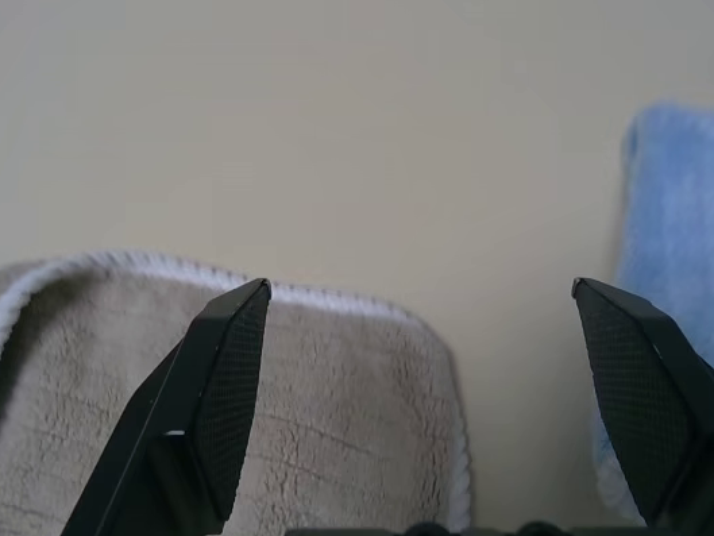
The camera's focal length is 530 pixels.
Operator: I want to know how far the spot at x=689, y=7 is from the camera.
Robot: Roughly 26.6 cm from the viewpoint.
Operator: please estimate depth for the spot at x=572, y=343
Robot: It's about 20.6 cm away.
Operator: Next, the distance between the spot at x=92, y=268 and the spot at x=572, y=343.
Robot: Around 19.4 cm.
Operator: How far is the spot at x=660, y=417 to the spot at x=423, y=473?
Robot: Estimated: 11.6 cm.
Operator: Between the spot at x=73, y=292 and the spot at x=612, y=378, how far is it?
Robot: It comes to 19.7 cm.
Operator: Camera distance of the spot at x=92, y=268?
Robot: The camera is 21.8 cm from the spot at x=92, y=268.
